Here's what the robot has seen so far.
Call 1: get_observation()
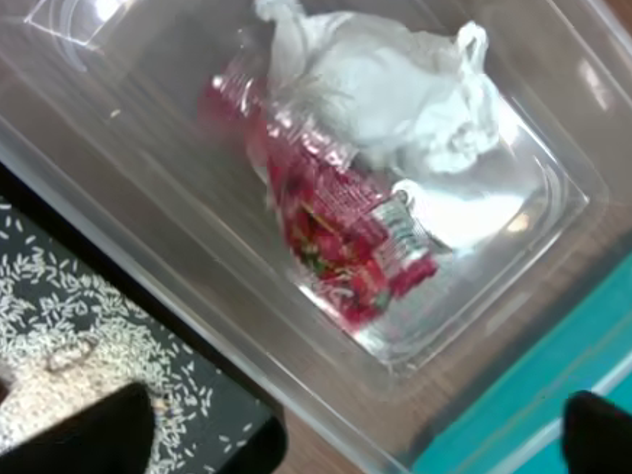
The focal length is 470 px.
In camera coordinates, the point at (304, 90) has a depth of 21 centimeters.
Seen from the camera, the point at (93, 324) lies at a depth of 29 centimeters.
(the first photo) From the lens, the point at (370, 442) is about 30 centimeters away.
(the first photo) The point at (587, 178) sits 26 centimeters from the camera.
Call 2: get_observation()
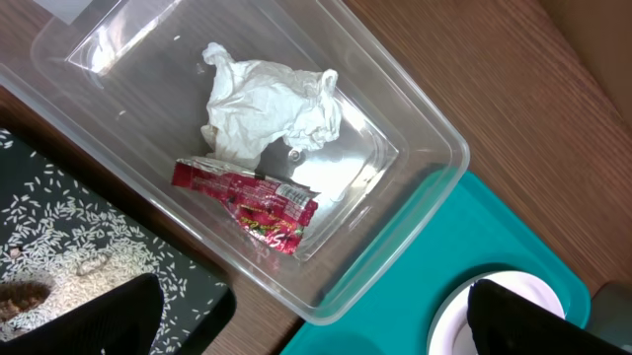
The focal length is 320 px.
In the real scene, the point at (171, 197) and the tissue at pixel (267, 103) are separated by 13 centimeters, point to point.
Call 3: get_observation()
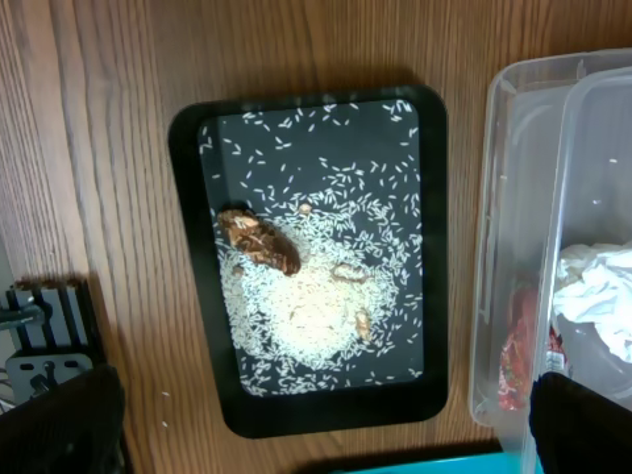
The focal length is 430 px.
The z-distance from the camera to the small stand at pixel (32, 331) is 35 centimeters.
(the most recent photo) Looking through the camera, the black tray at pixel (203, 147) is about 32 centimeters away.
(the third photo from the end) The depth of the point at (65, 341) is 29 centimeters.
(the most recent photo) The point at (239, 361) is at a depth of 38 centimeters.
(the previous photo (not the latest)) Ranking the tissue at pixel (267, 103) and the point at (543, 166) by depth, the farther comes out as the point at (543, 166).
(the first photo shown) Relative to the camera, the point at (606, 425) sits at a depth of 8 centimeters.
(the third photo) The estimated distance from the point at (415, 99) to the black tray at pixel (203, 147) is 16 centimeters.
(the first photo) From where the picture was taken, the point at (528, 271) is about 28 centimeters away.
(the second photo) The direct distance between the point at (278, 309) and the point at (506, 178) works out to 31 centimeters.
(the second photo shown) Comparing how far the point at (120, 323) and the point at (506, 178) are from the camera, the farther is the point at (506, 178).
